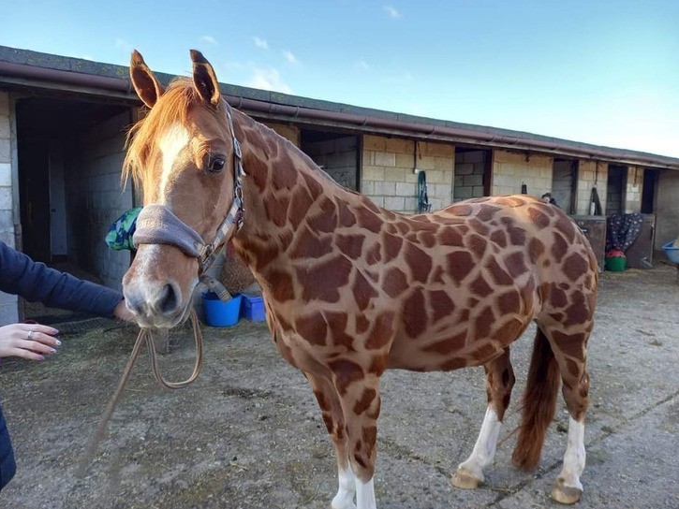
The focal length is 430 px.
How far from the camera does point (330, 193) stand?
165 centimetres

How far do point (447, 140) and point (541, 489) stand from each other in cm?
552

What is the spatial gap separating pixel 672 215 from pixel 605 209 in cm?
279

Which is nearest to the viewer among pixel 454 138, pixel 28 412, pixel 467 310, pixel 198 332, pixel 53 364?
pixel 198 332

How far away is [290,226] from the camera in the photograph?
1.52m

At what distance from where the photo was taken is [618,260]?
31.5 ft

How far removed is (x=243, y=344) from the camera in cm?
445

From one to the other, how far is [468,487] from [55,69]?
14.4 feet

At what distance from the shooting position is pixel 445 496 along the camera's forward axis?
209 cm

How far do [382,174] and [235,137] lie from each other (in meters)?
5.35

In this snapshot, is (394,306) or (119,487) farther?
(119,487)

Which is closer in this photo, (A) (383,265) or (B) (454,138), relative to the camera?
(A) (383,265)

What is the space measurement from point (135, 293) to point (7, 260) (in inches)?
26.4

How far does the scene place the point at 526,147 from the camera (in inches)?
296

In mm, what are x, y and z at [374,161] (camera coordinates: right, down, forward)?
(513, -1383, 6446)

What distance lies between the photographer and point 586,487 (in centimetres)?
216

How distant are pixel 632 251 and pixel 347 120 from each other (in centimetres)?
833

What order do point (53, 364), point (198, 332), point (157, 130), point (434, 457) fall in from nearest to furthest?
point (157, 130) < point (198, 332) < point (434, 457) < point (53, 364)

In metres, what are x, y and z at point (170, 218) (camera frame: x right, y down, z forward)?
(-0.44, -0.09, 1.12)

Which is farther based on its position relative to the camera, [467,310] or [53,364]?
[53,364]

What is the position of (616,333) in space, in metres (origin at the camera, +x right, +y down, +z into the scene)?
(3.16, 0.90, 4.96)

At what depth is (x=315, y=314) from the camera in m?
1.52

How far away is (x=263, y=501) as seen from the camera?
2037 mm
